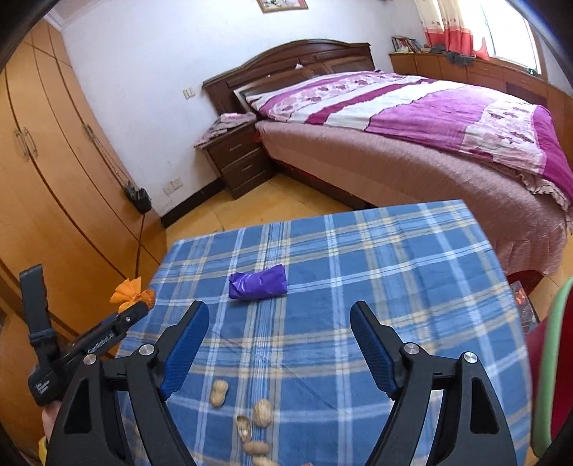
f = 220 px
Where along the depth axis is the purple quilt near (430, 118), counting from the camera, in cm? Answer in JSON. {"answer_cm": 56.3}
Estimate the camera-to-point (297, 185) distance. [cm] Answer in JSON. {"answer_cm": 156.1}
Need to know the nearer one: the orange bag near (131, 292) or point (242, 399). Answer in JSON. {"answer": "point (242, 399)"}
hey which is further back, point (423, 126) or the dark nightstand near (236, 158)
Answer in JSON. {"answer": "dark nightstand near (236, 158)"}
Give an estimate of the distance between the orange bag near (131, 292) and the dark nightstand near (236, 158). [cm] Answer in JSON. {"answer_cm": 151.2}
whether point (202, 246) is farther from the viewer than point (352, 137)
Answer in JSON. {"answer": false}
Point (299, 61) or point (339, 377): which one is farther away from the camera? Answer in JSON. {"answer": "point (299, 61)"}
